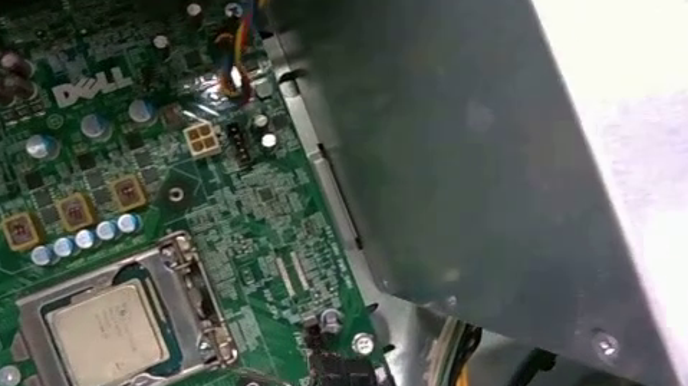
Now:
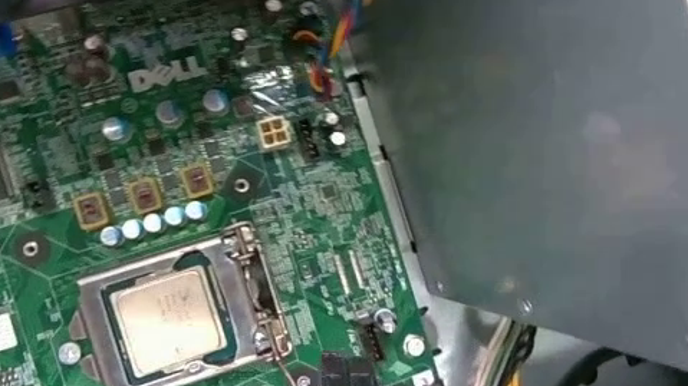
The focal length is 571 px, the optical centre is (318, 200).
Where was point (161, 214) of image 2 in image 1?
[93, 229]
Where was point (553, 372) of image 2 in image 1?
[506, 360]
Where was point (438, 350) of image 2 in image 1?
[391, 347]
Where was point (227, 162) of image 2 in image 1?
[160, 172]
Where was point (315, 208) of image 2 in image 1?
[253, 212]
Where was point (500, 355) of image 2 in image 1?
[450, 347]
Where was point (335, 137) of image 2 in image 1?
[266, 139]
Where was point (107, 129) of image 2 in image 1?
[31, 148]
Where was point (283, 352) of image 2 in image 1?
[228, 359]
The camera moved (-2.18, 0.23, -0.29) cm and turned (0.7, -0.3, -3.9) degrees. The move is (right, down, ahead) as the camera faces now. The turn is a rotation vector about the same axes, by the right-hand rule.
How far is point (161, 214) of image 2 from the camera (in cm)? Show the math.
Same point in image 1: (93, 229)
Lens distortion: small
Without the rotation = (93, 229) rotated by (-0.7, 0.3, 3.9) degrees = (95, 221)
Disparity in x = 95 - 161 = -66 px
Pixels from centre = 95 - 318 = -223 px
Depth = (focal length × move right - pixels from centre × move ahead) / disparity = (571 × (-2.18) - (-223) × (-0.29)) / (-66) = (-1244.78 - 64.67) / (-66) = -1309.45 / (-66) = 19.8 cm
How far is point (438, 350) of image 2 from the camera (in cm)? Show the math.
Same point in image 1: (391, 347)
Lens distortion: small
Without the rotation = (391, 347) rotated by (-0.7, 0.3, 3.9) degrees = (384, 359)
Disparity in x = 384 - 438 = -54 px
Pixels from centre = 384 - 318 = 66 px
Depth = (focal length × move right - pixels from centre × move ahead) / disparity = (571 × (-2.18) - 66 × (-0.29)) / (-54) = (-1244.78 - (-19.14)) / (-54) = -1225.64 / (-54) = 22.7 cm
